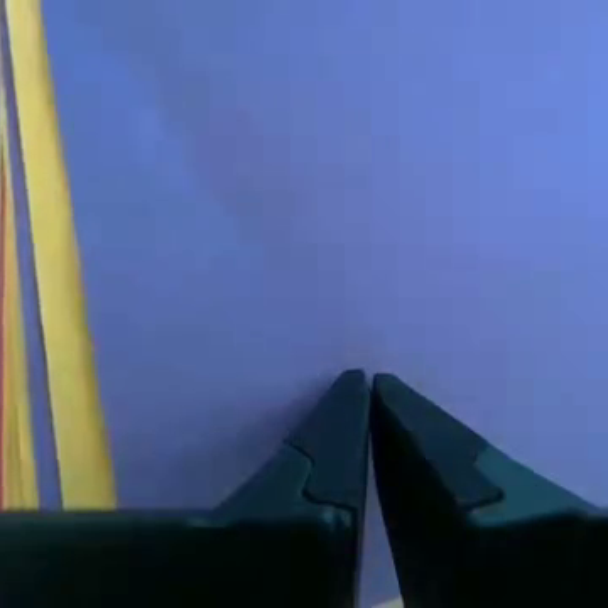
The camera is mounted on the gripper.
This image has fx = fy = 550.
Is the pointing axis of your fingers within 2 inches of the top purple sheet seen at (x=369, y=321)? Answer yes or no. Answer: yes
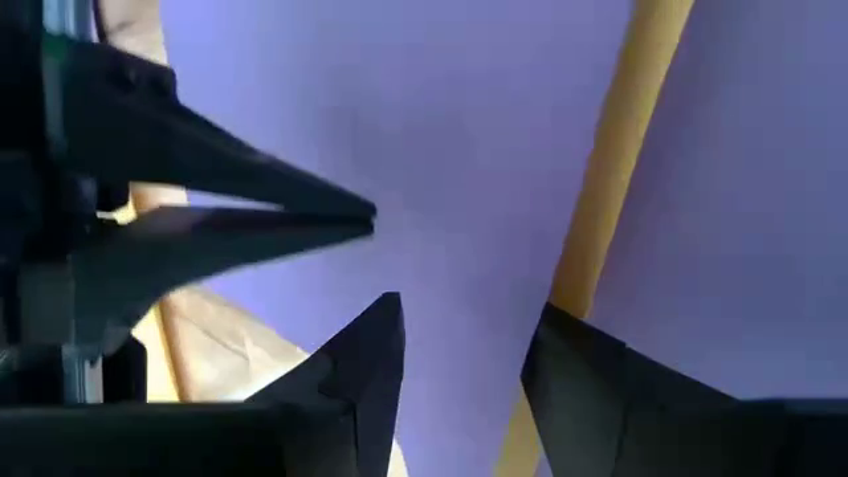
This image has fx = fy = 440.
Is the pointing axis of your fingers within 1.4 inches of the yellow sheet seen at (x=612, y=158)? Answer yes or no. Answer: no
